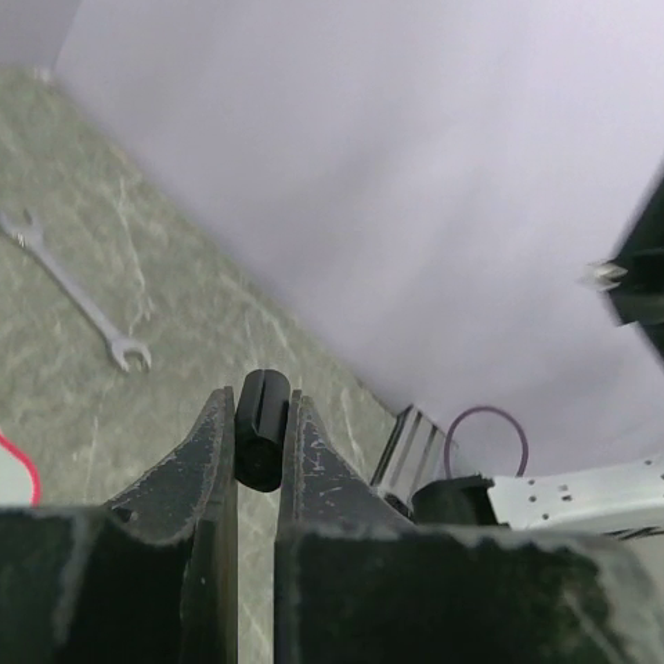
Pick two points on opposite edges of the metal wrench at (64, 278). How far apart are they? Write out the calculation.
Physical size ≈ 18.8 cm
Edges: (14, 220), (130, 353)
Apparent size = √((130 - 14)² + (353 - 220)²) = 176 px
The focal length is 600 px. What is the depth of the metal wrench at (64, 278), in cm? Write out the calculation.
Distance from the camera = focal length × physical size / apparent size = 600 × 18.8 / 176 = 64.1 cm
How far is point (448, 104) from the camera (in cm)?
68.3
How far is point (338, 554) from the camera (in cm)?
3.3
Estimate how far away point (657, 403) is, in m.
0.734
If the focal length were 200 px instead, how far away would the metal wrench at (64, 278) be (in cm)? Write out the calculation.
Distance from the camera = focal length × physical size / apparent size = 200 × 18.8 / 176 = 21.4 cm
